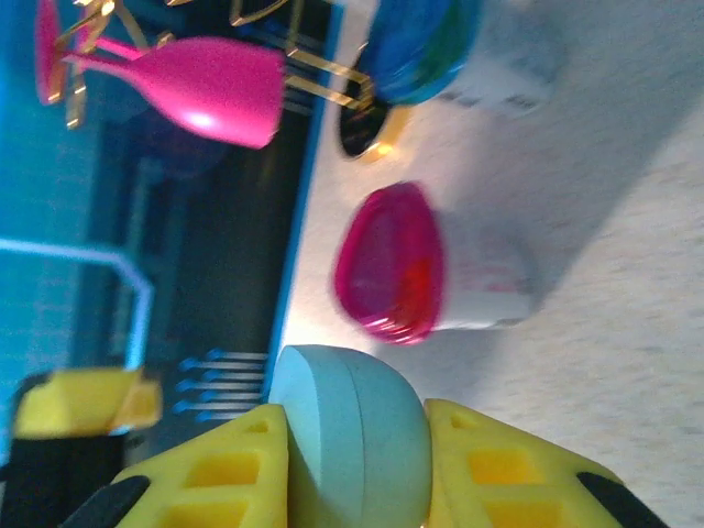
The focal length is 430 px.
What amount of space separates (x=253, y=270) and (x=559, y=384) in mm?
561

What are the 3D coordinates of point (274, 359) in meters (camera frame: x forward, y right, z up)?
(0.766, -0.141, -0.161)

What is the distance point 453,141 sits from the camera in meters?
0.377

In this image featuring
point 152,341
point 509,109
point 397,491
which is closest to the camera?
point 397,491

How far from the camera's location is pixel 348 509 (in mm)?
66

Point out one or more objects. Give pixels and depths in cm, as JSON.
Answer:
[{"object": "case", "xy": [352, 440], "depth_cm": 7.1}]

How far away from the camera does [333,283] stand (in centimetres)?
28.8

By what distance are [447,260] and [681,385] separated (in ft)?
0.408

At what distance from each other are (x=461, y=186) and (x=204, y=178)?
17.92 inches

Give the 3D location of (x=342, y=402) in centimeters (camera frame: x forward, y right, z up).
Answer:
(7.5, -0.2, -2.3)

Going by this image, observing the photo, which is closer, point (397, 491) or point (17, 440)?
point (397, 491)

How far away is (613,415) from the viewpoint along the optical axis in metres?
0.227

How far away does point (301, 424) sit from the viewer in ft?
0.253

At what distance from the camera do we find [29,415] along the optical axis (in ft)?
0.615

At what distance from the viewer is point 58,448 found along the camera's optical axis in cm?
19.5

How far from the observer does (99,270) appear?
625 mm

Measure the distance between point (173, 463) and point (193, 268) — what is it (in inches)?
25.99

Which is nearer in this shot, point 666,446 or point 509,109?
point 666,446
